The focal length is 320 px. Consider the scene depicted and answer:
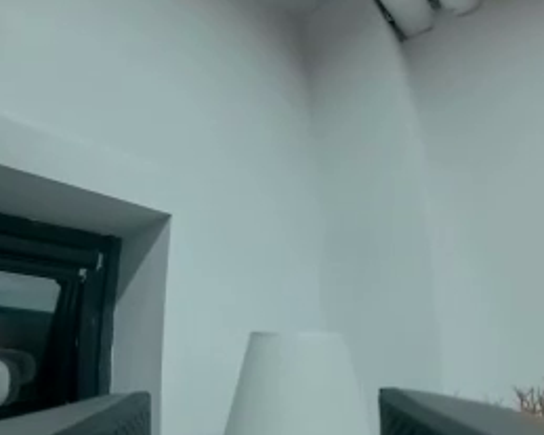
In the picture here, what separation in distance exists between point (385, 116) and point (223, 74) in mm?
577

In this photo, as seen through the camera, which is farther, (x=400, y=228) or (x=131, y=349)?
(x=400, y=228)

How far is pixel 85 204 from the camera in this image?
1.981 feet

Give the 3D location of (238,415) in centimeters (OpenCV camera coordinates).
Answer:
(-4.4, 26.2, 37.4)

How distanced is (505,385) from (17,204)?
139.3 centimetres

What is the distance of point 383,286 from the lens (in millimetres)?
933

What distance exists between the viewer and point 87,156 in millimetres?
554

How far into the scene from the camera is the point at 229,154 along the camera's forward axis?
87.4 cm

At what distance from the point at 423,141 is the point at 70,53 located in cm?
107.3

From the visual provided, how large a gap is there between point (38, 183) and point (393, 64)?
1.185m

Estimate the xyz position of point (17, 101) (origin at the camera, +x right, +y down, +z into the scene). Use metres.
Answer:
(-0.467, -0.221, 0.477)

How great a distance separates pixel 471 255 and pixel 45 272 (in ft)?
4.119

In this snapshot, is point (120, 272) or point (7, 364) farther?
point (120, 272)

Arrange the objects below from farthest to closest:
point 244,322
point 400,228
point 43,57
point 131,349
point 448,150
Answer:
1. point 448,150
2. point 400,228
3. point 244,322
4. point 131,349
5. point 43,57

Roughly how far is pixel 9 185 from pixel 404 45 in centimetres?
155.8

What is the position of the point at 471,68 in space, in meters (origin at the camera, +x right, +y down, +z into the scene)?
(0.780, -0.593, 1.076)

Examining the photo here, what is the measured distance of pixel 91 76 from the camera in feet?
1.988

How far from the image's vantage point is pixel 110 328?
0.741 m

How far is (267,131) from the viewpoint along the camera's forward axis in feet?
3.419

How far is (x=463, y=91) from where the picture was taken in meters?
1.086

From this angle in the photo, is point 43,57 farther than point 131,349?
No

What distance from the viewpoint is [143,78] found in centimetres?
71.2

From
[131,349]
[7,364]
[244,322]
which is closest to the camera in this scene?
[7,364]
